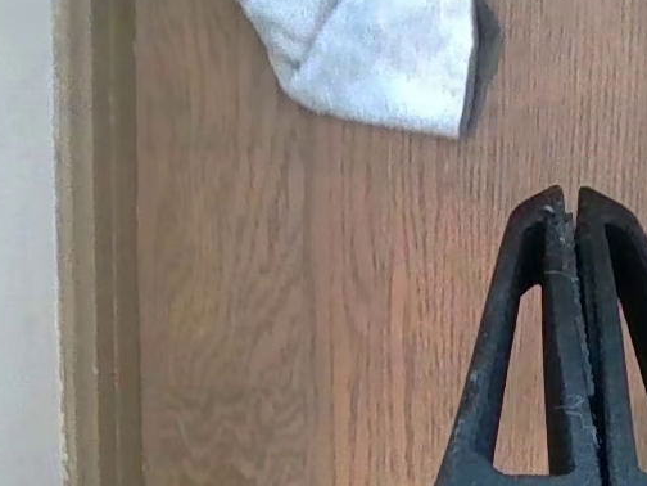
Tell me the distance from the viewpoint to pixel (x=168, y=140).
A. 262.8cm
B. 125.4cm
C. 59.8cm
C.
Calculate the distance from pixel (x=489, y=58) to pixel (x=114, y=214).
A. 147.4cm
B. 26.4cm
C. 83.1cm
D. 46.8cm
B.
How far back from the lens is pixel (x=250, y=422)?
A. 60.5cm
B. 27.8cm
A.
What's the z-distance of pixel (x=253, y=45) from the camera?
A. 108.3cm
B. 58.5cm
B.
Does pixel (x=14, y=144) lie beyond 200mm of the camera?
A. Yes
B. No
A.
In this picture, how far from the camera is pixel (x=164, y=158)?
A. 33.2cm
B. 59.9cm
B.
